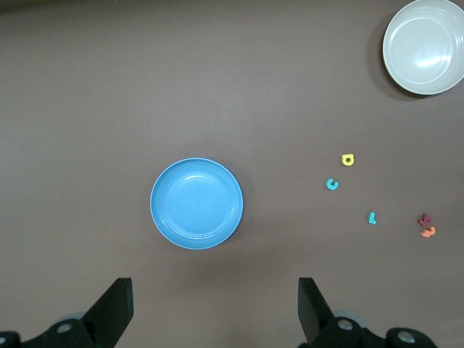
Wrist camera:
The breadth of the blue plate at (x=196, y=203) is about 19.5cm.
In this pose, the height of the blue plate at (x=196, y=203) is 1.8cm.
